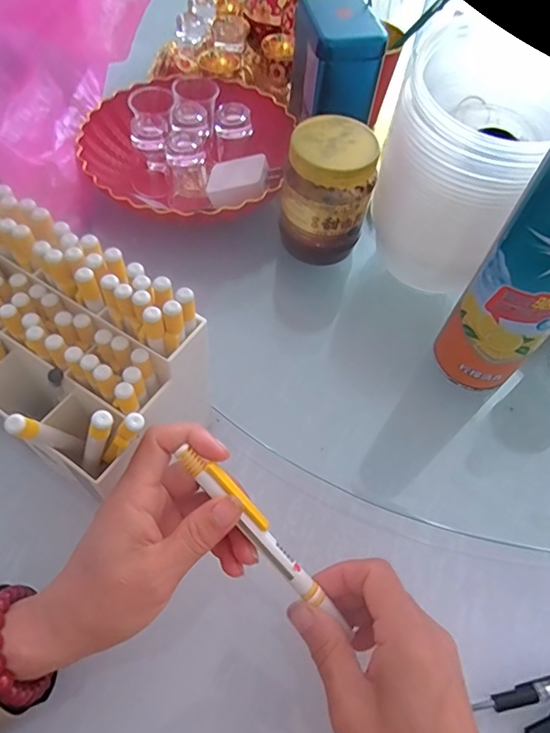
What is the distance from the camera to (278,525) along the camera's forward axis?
353 mm

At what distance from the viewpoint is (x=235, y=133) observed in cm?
47.0

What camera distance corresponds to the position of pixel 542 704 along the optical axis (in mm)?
300

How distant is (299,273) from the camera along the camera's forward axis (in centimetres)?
50.6

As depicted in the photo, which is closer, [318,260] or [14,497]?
[14,497]

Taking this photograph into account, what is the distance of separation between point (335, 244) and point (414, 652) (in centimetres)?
31.2

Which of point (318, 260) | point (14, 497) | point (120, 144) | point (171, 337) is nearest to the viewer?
point (171, 337)

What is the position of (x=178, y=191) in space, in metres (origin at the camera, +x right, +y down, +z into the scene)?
(-0.097, -0.175, 0.494)

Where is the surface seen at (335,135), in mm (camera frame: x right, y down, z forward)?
(48, -181, 387)

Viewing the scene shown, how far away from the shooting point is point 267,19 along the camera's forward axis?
0.572m

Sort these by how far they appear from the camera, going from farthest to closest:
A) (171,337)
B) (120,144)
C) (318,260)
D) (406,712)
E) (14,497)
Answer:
(120,144) → (318,260) → (14,497) → (171,337) → (406,712)

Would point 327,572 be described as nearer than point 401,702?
No

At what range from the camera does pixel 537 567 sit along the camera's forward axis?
0.354m

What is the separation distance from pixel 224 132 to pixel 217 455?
13.55 inches

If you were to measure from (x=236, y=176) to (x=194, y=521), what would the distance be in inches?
13.07

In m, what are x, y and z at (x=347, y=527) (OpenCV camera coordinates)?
(0.053, 0.118, 0.358)

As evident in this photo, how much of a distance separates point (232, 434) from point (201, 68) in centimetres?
41.7

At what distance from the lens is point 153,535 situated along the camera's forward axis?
0.251m

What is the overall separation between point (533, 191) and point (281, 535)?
0.886 ft

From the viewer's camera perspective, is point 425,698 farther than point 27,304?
No

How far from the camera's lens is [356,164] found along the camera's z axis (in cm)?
36.8

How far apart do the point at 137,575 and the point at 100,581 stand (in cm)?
1.8

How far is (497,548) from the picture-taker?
1.179 ft
